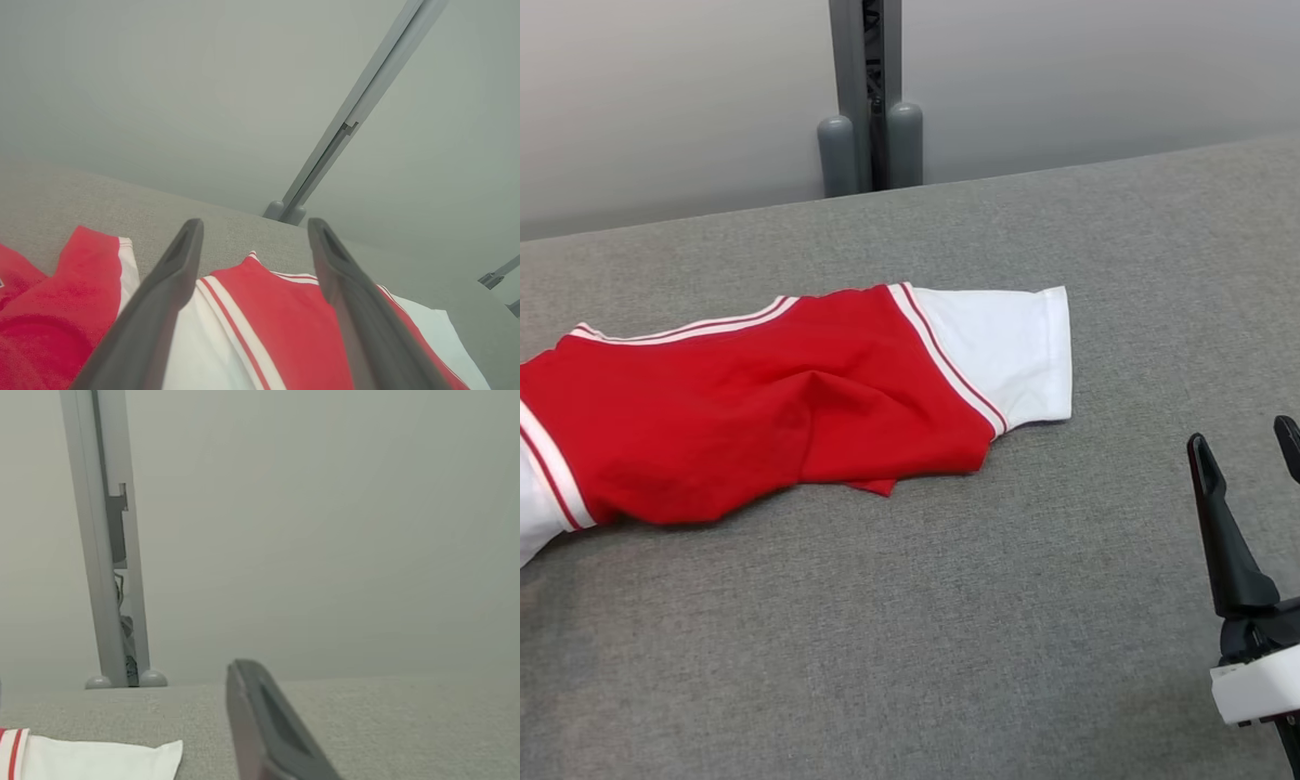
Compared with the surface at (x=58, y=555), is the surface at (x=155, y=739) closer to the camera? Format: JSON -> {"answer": true}
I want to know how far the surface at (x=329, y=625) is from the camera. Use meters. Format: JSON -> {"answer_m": 0.759}
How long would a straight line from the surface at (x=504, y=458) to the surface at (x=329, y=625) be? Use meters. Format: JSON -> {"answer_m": 0.261}
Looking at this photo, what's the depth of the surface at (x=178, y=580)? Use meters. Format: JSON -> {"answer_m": 0.721}
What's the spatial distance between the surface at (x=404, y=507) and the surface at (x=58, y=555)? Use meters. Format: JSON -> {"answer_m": 0.414}
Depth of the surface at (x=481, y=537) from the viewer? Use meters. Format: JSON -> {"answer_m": 0.744}
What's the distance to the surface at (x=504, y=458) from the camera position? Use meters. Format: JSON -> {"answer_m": 0.719}
